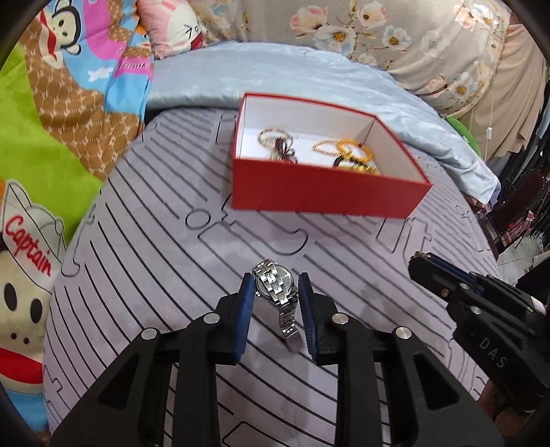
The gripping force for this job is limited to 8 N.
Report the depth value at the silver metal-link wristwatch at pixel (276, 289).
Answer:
12.1 centimeters.
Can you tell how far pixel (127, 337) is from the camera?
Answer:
12.2 centimeters.
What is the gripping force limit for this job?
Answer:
8 N
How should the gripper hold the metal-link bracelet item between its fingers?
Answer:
Gently, without squeezing or scratching it.
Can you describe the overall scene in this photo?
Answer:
A black gripper reaches over a pale surface with dark wavy lines, with a silver watch between its fingers. Behind it is an open red box with a white interior holding some bracelet-like items. Colourful cartoon fabric lies on the left, and floral and light blue cloth is at the back.
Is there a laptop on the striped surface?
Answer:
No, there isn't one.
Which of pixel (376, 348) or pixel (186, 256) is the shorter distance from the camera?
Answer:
Pixel (376, 348).
